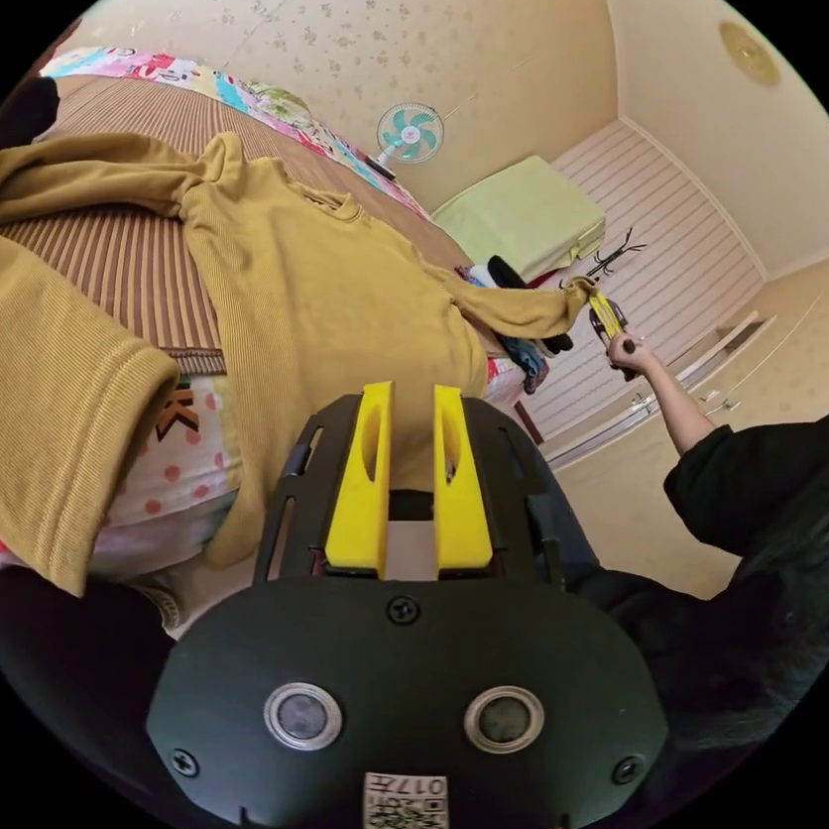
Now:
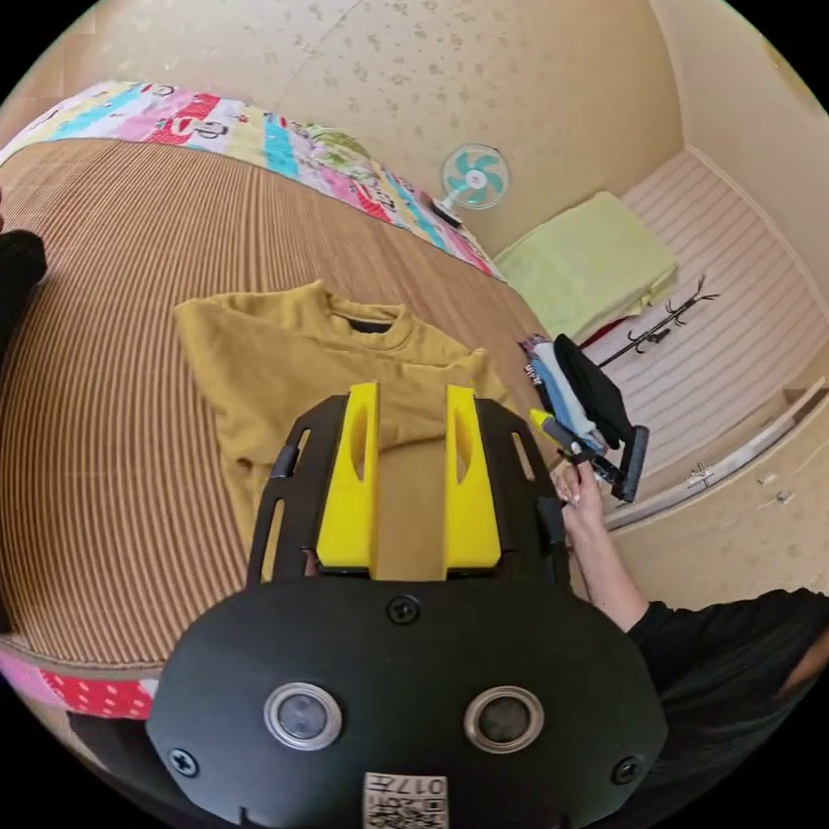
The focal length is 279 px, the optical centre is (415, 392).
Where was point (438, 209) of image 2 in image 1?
[373, 163]
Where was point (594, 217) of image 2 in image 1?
[524, 178]
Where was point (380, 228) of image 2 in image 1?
[323, 160]
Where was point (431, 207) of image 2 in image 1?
[367, 161]
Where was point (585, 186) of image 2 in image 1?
[516, 150]
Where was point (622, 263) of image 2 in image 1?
[551, 218]
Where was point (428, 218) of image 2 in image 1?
[364, 167]
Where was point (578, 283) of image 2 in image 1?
[509, 237]
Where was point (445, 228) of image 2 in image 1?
[380, 178]
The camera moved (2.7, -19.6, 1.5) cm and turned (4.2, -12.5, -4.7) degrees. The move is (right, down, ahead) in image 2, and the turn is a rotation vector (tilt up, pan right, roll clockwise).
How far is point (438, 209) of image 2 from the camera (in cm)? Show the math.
Same point in image 1: (373, 163)
Lens distortion: too large to triangulate
Depth ≈ 133.2 cm
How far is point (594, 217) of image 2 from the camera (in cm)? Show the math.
Same point in image 1: (524, 178)
Lens distortion: too large to triangulate
Depth ≈ 178.6 cm
